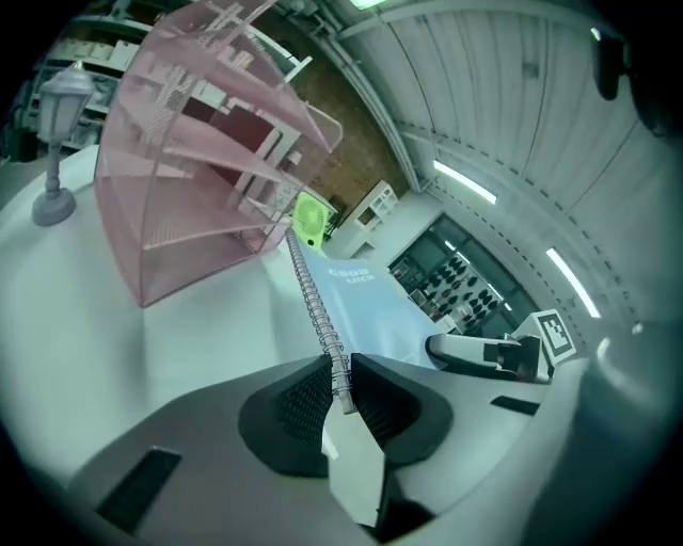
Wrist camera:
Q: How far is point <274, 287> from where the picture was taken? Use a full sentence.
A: Judging by eye, point <274, 287> is 27.7 centimeters from the camera.
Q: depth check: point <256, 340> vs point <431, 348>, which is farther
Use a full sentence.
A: As for point <256, 340> and point <431, 348>, the farther away is point <256, 340>.
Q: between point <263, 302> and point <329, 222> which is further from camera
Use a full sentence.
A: Comparing how far point <263, 302> and point <329, 222> are from the camera, the farther is point <329, 222>.
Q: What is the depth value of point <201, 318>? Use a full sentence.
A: From the viewpoint of this photo, point <201, 318> is 15.5 centimeters away.
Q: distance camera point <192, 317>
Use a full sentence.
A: The distance from the camera to point <192, 317> is 14.8 centimeters.
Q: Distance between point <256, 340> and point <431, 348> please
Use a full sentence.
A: Point <256, 340> and point <431, 348> sit about 20.6 centimeters from each other.
